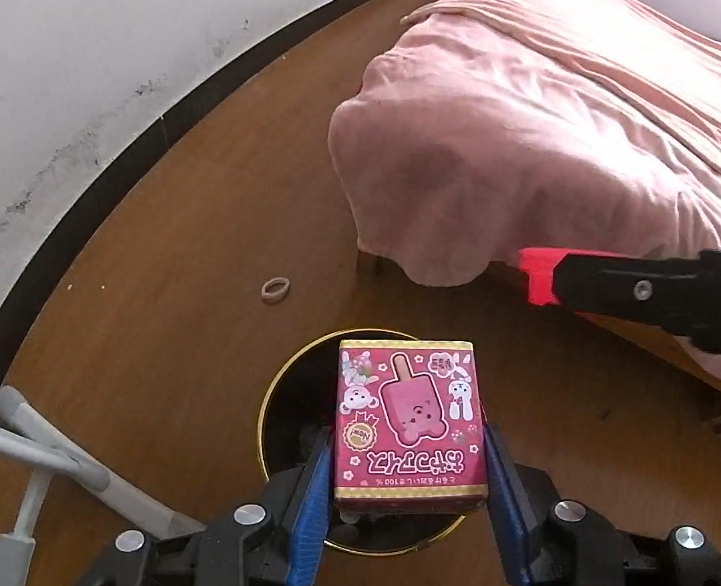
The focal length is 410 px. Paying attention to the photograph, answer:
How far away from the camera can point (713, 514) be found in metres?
0.567

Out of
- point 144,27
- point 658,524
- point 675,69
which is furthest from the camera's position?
point 675,69

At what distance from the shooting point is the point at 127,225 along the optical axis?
30.57 inches

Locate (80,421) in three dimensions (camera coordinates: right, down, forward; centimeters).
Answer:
(-49.4, 20.3, 56.4)

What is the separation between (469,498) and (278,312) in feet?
2.111

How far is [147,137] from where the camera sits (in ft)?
2.658

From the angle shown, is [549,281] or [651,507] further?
[651,507]

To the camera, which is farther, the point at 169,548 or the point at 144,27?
the point at 144,27

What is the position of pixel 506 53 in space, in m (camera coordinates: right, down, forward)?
(0.200, -0.358, 0.499)

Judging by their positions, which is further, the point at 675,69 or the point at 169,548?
the point at 675,69

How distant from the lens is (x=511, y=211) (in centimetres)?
39.3

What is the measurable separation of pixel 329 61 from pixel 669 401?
1369 mm

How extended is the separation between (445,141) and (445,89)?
0.216 ft

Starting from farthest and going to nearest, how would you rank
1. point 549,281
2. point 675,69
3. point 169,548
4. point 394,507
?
point 675,69
point 549,281
point 394,507
point 169,548

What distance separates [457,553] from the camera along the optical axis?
537 mm

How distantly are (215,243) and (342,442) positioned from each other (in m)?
0.738

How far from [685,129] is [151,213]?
3.605 ft

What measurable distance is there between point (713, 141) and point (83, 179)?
4.270ft

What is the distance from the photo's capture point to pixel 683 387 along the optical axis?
0.729 meters

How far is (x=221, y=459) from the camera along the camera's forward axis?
1.878 feet

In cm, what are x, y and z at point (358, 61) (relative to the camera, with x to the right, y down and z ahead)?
(-2.6, -77.7, 121.6)

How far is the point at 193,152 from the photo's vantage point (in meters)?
0.906

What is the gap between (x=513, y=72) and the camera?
47.1 centimetres
